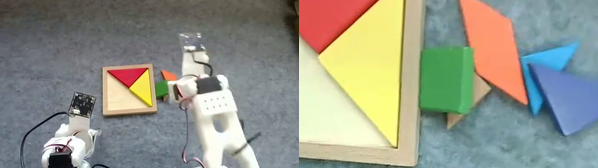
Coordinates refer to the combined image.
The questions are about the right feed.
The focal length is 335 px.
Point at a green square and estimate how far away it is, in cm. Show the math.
Position in the image: (448, 78)
Edges: (446, 111), (448, 47)
Span in the image = √((448 − 446)² + (111 − 47)²) = 64 px
Actual span ≈ 3.6 cm
Depth = focal length × actual span ÷ span in the image = 335 × 3.6 ÷ 64 = 18.8 cm
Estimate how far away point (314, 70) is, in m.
0.205
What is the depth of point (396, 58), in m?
0.195
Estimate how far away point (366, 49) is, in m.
0.195
